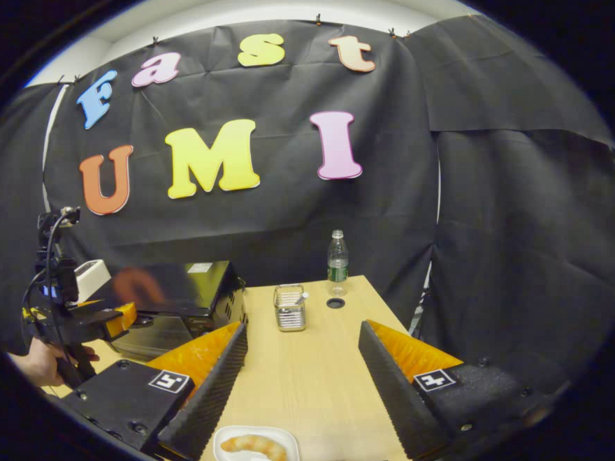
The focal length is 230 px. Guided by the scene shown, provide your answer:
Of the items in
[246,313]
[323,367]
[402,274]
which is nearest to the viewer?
[323,367]

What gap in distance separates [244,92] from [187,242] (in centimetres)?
69.8

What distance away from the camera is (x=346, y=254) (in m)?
0.643

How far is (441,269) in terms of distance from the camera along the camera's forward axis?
82.6cm

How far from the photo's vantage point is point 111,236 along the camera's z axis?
653mm

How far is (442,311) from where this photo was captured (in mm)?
804

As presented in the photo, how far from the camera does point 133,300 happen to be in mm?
322

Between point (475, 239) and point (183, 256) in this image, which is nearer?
point (475, 239)

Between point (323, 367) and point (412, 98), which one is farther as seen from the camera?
point (412, 98)

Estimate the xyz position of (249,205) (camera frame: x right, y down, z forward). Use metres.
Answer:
(-0.206, -0.105, 0.776)

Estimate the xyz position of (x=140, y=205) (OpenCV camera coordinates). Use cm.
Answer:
(-64.6, -12.0, 68.3)

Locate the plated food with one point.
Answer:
(256, 446)

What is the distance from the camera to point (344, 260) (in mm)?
643

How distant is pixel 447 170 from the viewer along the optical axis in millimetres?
731

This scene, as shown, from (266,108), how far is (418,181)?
0.672 meters

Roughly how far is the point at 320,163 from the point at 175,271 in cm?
60.8

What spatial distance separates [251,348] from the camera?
450 mm

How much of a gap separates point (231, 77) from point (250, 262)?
85.5cm
